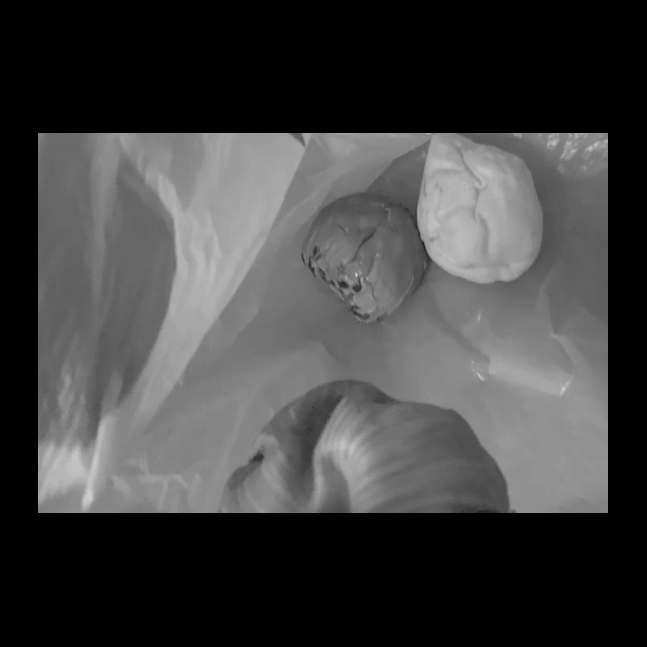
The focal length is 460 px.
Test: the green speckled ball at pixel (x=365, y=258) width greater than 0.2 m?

No.

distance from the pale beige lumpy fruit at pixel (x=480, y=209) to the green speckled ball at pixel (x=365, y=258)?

They're about 0.068 m apart.

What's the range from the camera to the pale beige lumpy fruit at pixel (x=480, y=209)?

I'd say 0.238 m.

